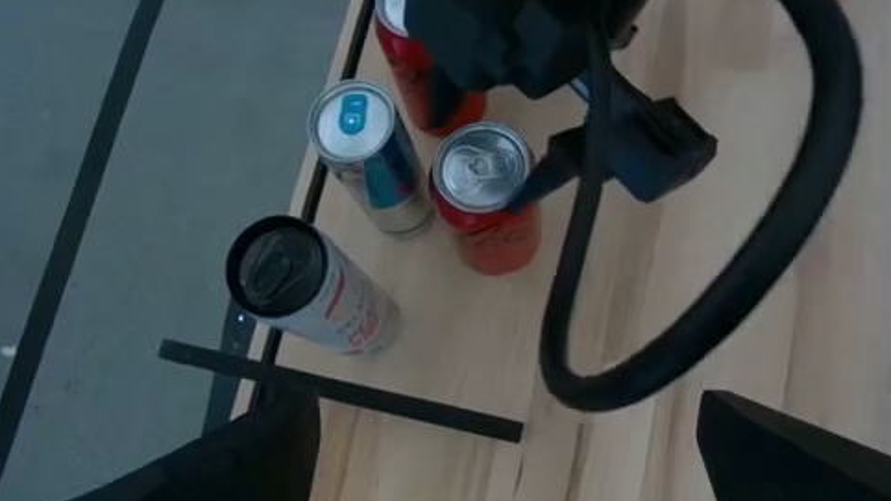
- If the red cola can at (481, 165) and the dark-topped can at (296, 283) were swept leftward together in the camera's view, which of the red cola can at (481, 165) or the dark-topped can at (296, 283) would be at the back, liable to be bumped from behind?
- The red cola can.
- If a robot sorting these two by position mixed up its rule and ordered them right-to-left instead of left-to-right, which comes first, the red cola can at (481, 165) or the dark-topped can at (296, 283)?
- The red cola can.
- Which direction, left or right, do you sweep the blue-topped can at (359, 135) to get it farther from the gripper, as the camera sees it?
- Left.
